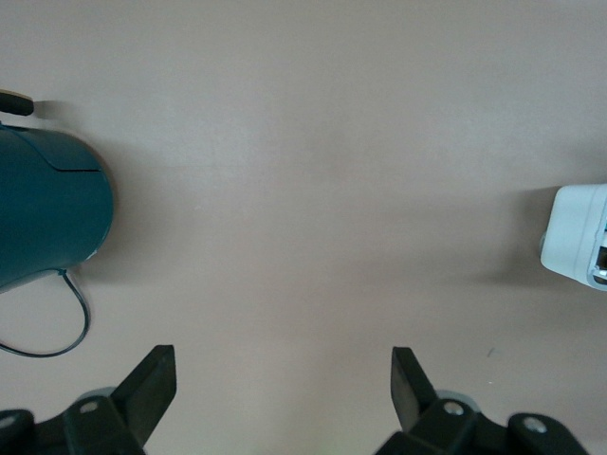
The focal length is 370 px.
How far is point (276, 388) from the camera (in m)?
0.664
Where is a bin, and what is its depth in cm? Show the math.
Location: (575, 246)
Edges: (573, 185), (573, 279)
Span in the image = 279 - 185 = 94 px
True span ≈ 14.6 cm
Depth = focal length · true span / span in the image = 370 · 14.6 / 94 = 57.5 cm
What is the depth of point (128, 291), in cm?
64.0
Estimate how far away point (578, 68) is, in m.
0.574
